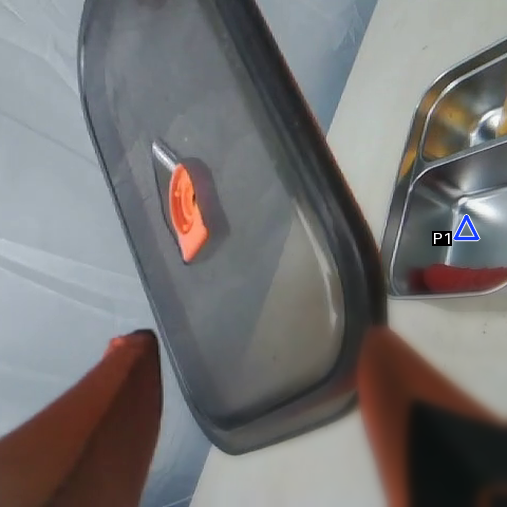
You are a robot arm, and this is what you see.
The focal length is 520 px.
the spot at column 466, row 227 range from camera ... 452 millimetres
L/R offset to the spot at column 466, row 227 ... right 181 millimetres
